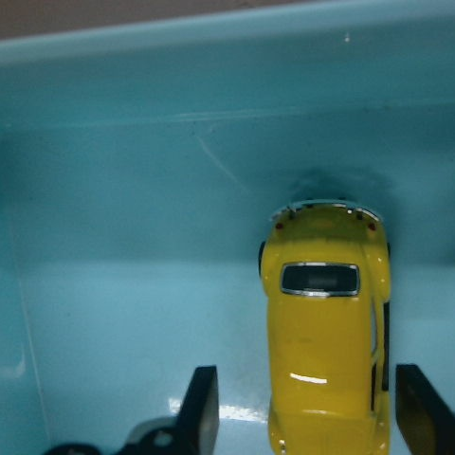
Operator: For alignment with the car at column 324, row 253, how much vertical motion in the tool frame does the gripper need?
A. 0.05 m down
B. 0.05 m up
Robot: B
